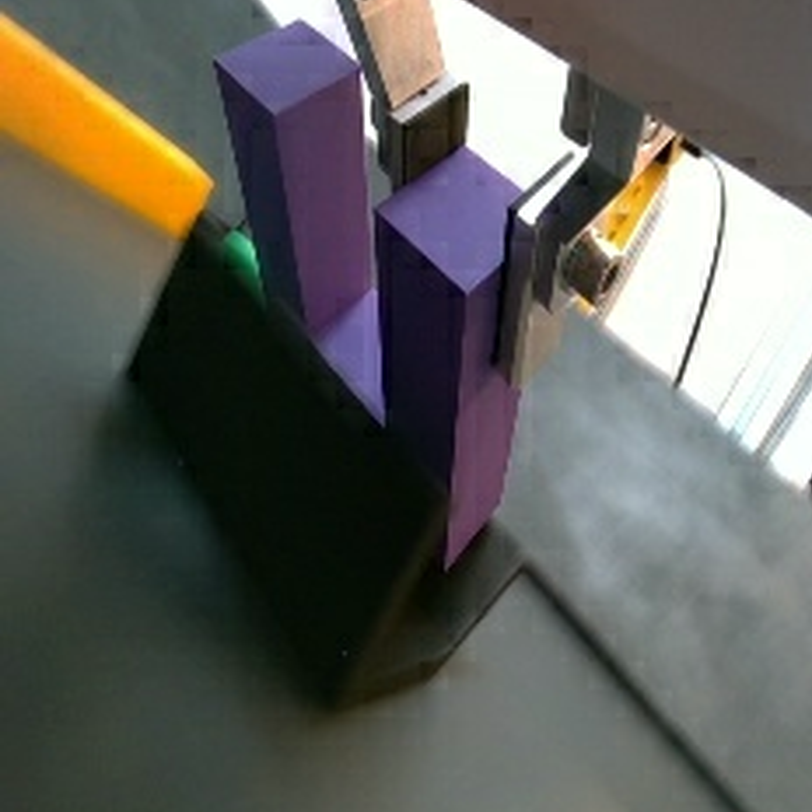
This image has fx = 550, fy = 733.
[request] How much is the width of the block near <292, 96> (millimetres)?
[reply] 39 millimetres.
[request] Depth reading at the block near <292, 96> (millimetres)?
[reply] 147 millimetres.
